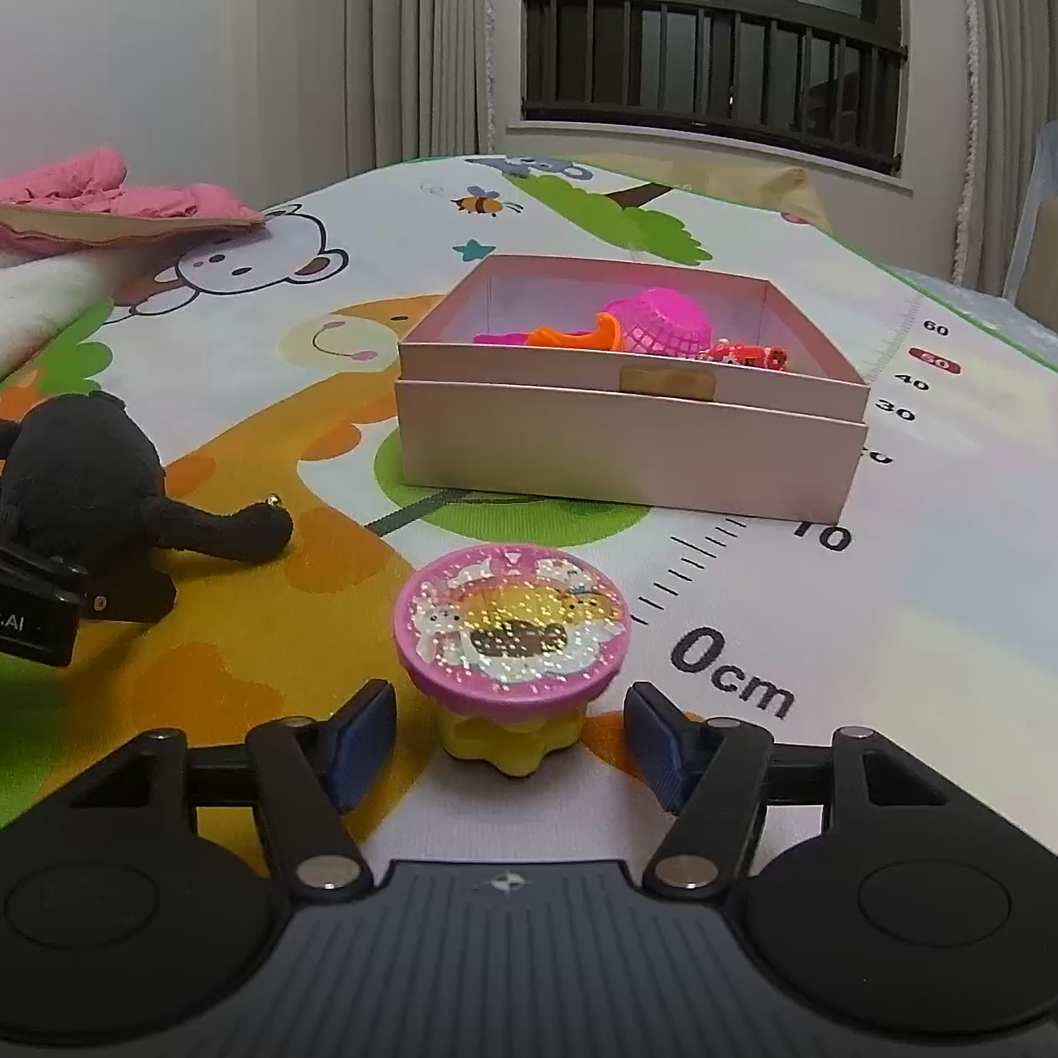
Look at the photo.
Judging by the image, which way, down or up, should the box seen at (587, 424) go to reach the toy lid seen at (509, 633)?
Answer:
Down
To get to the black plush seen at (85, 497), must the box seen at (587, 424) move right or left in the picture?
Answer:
Left
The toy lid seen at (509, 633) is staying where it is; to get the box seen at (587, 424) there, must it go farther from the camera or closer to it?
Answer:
Closer
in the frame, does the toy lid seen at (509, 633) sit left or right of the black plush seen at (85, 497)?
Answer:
Right
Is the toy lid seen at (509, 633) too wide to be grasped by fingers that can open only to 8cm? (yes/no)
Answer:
No
